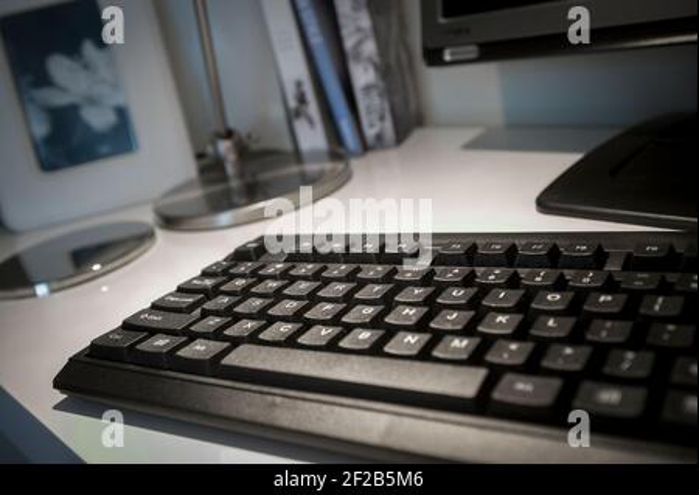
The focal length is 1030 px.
I want to know how far the round metal base located at (x=249, y=190) is from the camera. A rough figure will do. Answer in a sentence.
=> The depth at the round metal base located at (x=249, y=190) is 74 cm.
depth from camera for the keyboard key located at (x=358, y=376)
A rough figure will do. Answer in a sentence.
=> The keyboard key located at (x=358, y=376) is at a depth of 43 cm.
Which is the longer object end to end, the keyboard key located at (x=358, y=376) or the round metal base located at (x=249, y=190)? Answer in a sentence.
=> In reality, between the keyboard key located at (x=358, y=376) and the round metal base located at (x=249, y=190), the bigger object is the round metal base.
